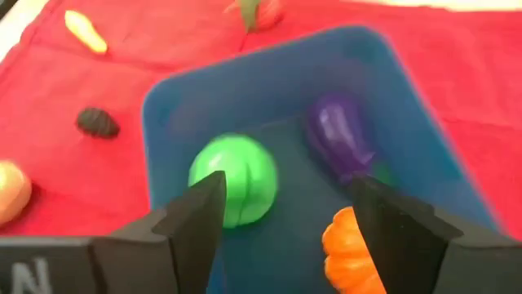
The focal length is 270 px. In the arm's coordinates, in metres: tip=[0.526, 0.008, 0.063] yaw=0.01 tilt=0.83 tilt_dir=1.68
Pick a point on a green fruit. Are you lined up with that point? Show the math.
Green fruit: at (232, 154)
Going straight down, the gripper lands at: (286, 221)
Offset right in the picture ≈ -0.026 m
Offset up in the picture ≈ 0.025 m
Picture right, in the arm's axes = (cos(yaw), sin(yaw)) = (cos(0.01), sin(0.01)) = (1.000, 0.010)
Picture up, in the arm's axes = (-sin(yaw), cos(yaw)) = (-0.010, 1.000)
Move = offset right * picture right + offset up * picture up = -0.026 * (1.000, 0.010) + 0.025 * (-0.010, 1.000) = (-0.026, 0.025) m
Goal = tip + move = (0.526, 0.008) + (-0.026, 0.025) = (0.500, 0.033) m
Length of the move = sqrt((-0.026)^2 + 0.025^2) = 0.036 m
Lined up (within 0.02 m)? 0.036 >= 0.02, so no
